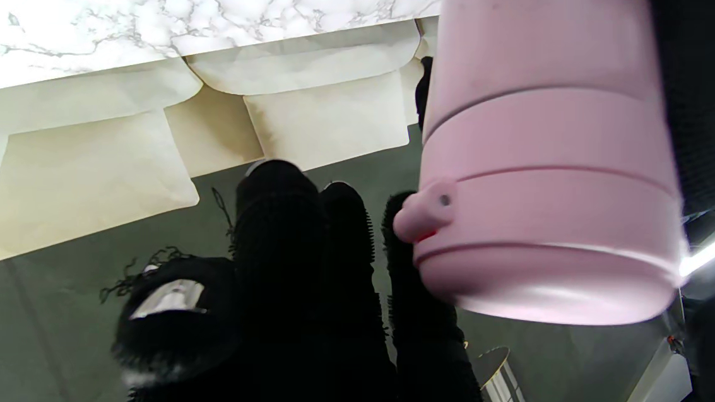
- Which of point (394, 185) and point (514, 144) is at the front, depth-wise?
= point (514, 144)
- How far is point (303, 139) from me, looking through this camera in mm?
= 623
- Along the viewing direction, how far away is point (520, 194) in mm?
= 78
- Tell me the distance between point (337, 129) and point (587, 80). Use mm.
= 590
